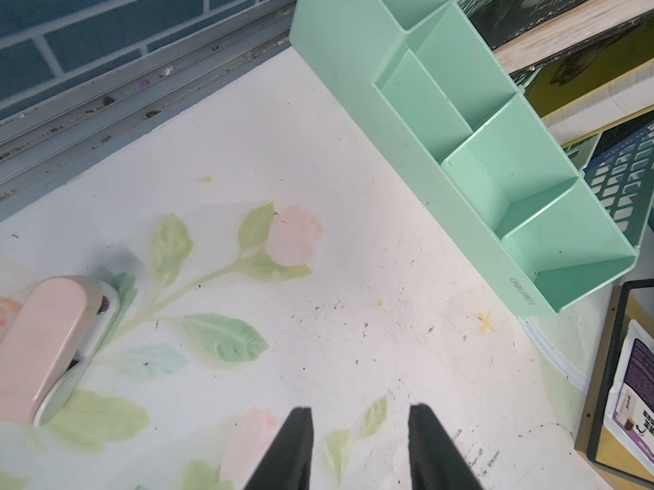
Input: Do I correct left or right to get aligned with the mint file organizer at (392, 47)?
Output: Right
Input: How far ahead of the fingertips, along the gripper's axis, is the mint file organizer at (392, 47)? A rough figure will do.
Output: 0.18 m
Input: Relative to the claw's center line in the wrist camera, how far up or down is the mint file organizer at (392, 47)? A rough figure will do.
Output: Up by 0.10 m
